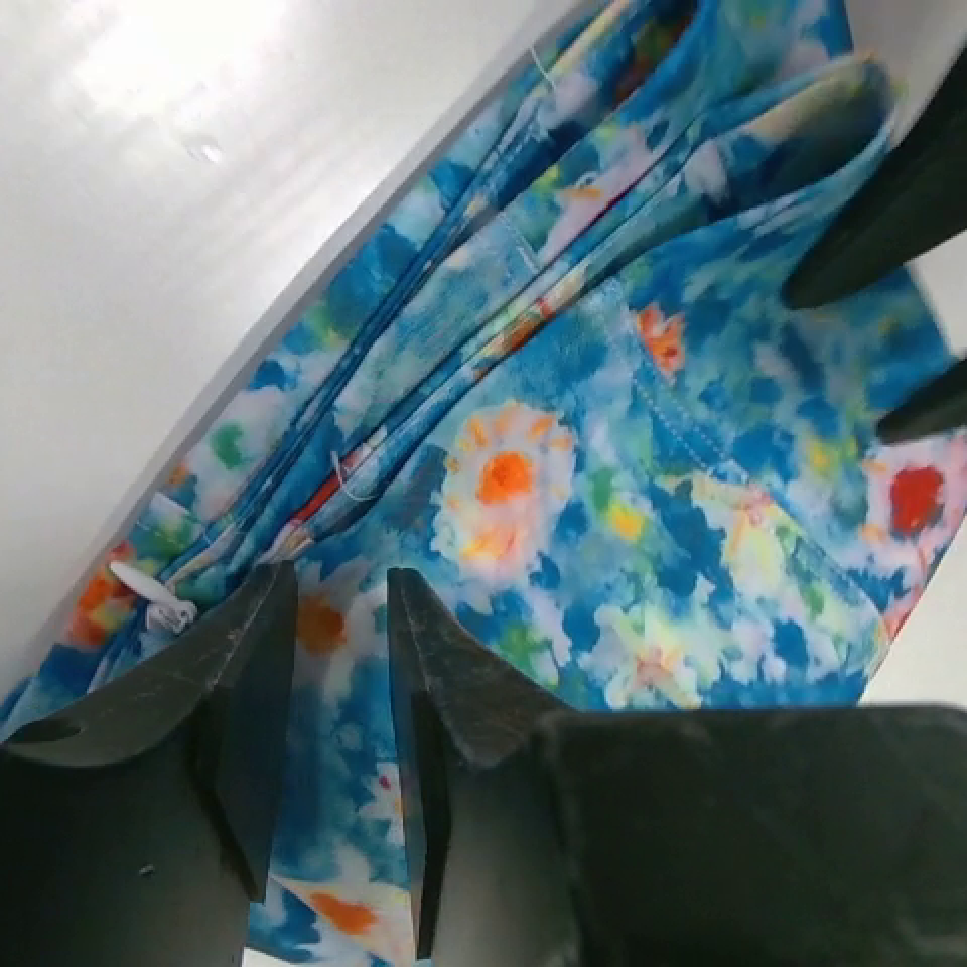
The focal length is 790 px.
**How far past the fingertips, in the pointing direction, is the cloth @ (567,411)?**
36 mm from the fingertips.

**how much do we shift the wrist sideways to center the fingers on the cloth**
About 48 mm to the right, I think.

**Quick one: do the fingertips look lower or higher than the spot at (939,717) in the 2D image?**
The fingertips are higher in the 2D image.

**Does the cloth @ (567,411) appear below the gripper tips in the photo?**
No.

